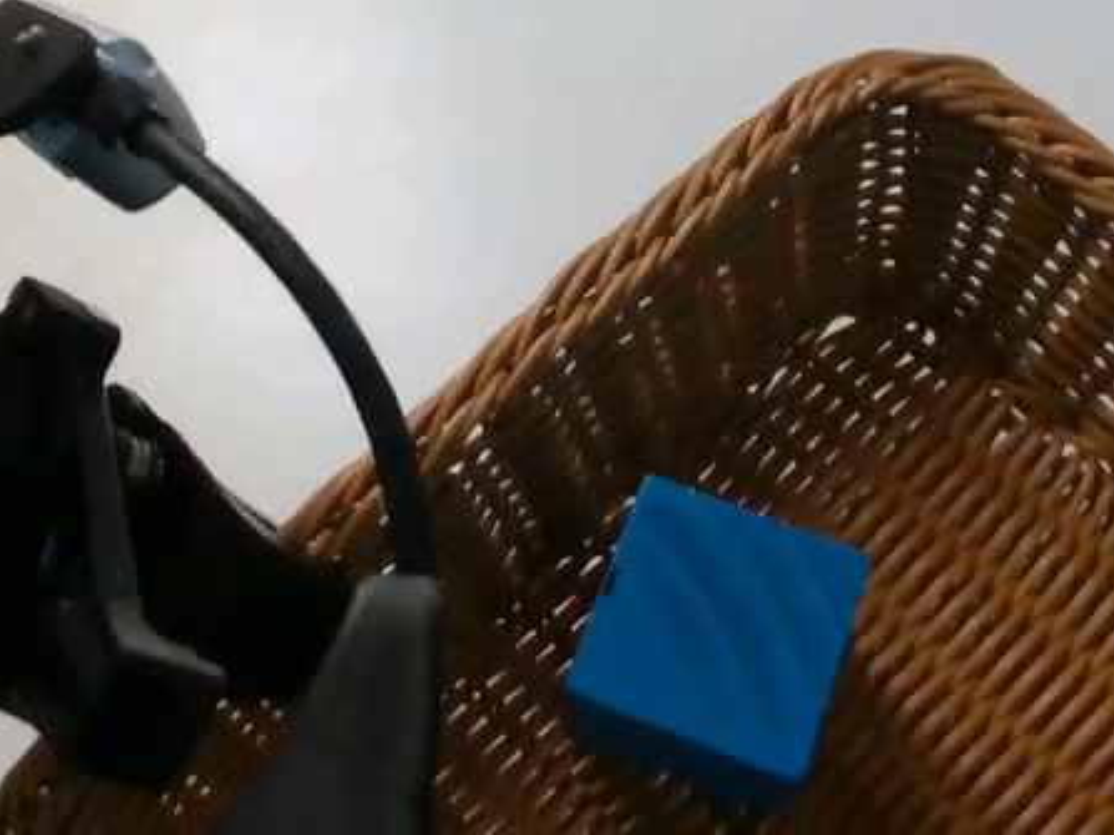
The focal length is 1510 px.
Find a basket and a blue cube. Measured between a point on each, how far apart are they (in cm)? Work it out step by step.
Basket: pixel (910, 322), depth ≈ 45.2 cm
Blue cube: pixel (716, 636), depth ≈ 32.8 cm
Offset across the image ≈ 10.3 cm
Depth offset = 45.2 - 32.8 = 12.4 cm
Straight-line distance = sqrt(offset across the image^2 + depth offset^2) = sqrt(10.3^2 + 12.4^2) = 16.1 cm
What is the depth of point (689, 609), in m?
0.331
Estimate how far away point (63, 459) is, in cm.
25.3
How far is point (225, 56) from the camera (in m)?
0.603
